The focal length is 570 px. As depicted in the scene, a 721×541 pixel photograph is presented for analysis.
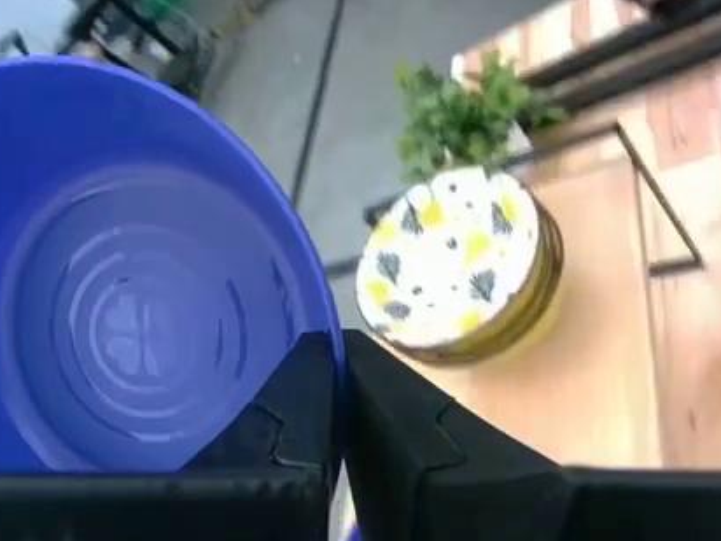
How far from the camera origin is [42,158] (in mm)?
125

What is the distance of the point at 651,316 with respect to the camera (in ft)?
1.139

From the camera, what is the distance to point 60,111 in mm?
116

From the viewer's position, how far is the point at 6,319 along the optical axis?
0.450 feet

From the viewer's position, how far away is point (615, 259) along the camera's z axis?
373mm

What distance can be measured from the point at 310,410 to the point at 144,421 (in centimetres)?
8.7

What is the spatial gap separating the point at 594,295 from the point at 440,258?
0.095 m

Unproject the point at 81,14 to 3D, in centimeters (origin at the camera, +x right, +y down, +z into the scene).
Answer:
(-185.5, -170.6, 351.8)

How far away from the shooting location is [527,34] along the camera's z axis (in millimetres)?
763

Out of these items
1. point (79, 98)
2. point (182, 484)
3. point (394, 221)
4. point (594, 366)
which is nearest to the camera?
point (182, 484)

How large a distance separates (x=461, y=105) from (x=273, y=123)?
102.92 inches

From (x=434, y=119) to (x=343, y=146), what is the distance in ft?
6.289

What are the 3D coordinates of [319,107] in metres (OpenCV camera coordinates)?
(-0.209, -0.804, 2.782)

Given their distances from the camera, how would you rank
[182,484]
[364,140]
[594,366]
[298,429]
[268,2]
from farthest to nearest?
1. [268,2]
2. [364,140]
3. [594,366]
4. [298,429]
5. [182,484]

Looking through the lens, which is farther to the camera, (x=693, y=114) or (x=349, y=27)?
(x=349, y=27)

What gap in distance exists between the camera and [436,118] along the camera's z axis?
1.903 ft

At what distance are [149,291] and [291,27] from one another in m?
3.777

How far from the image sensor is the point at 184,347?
0.138 metres

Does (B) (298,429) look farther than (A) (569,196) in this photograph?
No

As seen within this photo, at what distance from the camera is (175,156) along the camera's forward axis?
126 millimetres

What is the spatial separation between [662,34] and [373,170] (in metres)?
1.629

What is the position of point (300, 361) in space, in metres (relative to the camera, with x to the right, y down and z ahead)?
(-0.010, 0.014, 0.089)

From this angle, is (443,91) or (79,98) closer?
(79,98)
